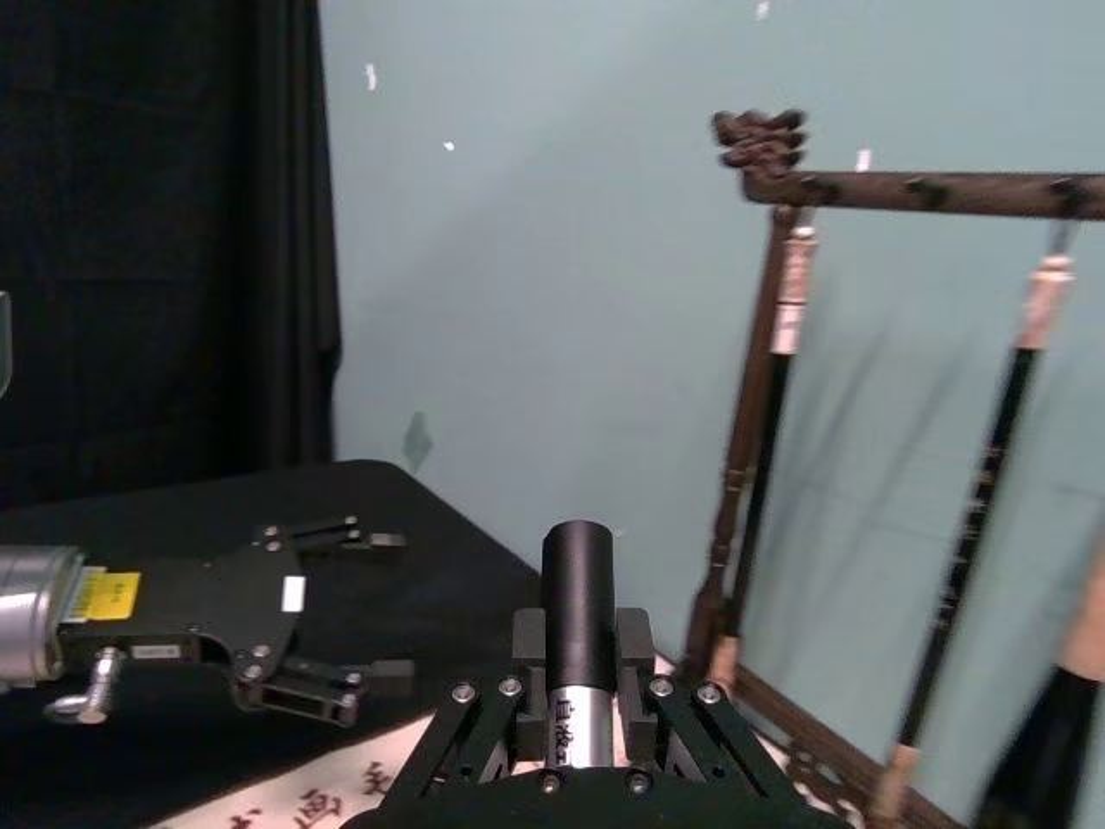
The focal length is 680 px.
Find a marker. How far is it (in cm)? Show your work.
Pixel: (579, 594)
Edge pixels: (546, 645), (615, 642)
Apparent span = sqrt((615 - 546)^2 + (645 - 642)^2) = 69 px
Real span ≈ 1.6 cm
Distance from the camera = focal length * real span / apparent span = 680 * 1.6 / 69 = 15.8 cm
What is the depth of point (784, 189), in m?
0.30
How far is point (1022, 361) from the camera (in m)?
0.23
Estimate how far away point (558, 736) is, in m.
0.15
